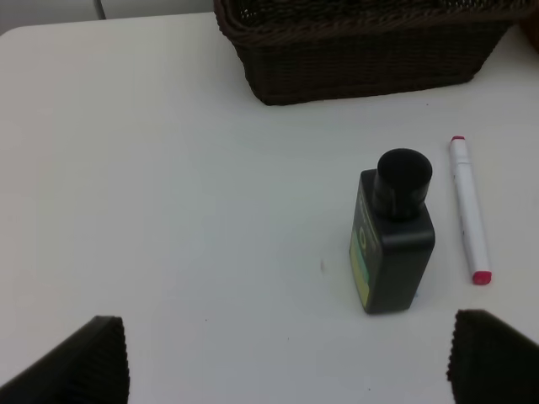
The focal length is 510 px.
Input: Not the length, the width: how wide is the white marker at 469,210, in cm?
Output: 1.7 centimeters.
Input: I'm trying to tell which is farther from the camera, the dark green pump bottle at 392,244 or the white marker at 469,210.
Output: The white marker.
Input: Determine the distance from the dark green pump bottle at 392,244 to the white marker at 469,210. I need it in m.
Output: 0.156 meters.
